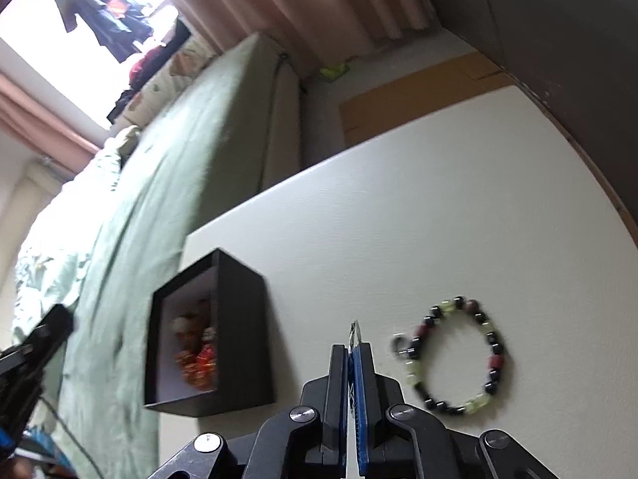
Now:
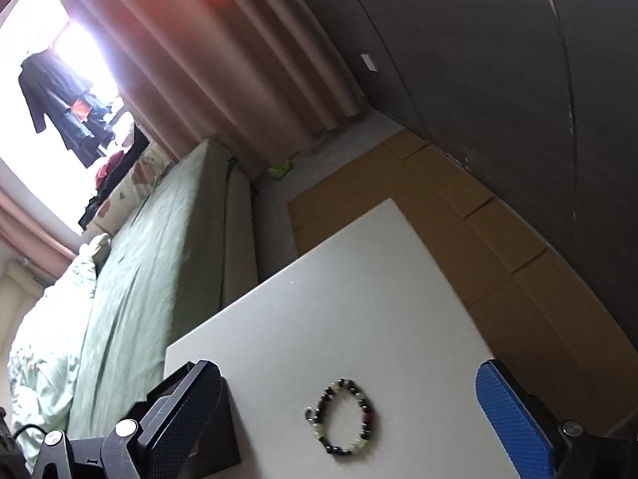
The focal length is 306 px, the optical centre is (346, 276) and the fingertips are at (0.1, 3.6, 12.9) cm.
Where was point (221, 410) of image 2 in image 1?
[251, 324]
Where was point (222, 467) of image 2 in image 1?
[244, 405]
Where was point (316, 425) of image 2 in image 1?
[410, 363]
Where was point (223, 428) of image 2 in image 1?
[250, 351]
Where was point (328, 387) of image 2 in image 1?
[436, 307]
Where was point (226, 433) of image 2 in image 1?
[256, 358]
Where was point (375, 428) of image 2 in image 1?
[506, 380]
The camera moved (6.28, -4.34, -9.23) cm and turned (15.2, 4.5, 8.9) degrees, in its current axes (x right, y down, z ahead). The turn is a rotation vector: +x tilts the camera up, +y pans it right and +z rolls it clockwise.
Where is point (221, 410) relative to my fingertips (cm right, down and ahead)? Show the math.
In image 1: (251, 324)
Lens distortion: too large to triangulate
Estimated depth ~ 30.0 cm
Right of the camera ~ -14.2 cm
Down from the camera ~ 15.1 cm
From the fingertips = (right, down, depth) - fingertips = (-14.2, 15.1, 30.0) - (0.1, 3.6, 12.9) = (-14.3, 11.5, 17.1) cm
Would the fingertips close on that exact spot? no
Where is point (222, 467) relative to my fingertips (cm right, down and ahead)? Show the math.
In image 1: (244, 405)
Lens distortion: too large to triangulate
Estimated depth ~ 25.8 cm
Right of the camera ~ -13.2 cm
Down from the camera ~ 20.2 cm
From the fingertips = (right, down, depth) - fingertips = (-13.2, 20.2, 25.8) - (0.1, 3.6, 12.9) = (-13.3, 16.6, 12.9) cm
Would the fingertips close on that exact spot? no
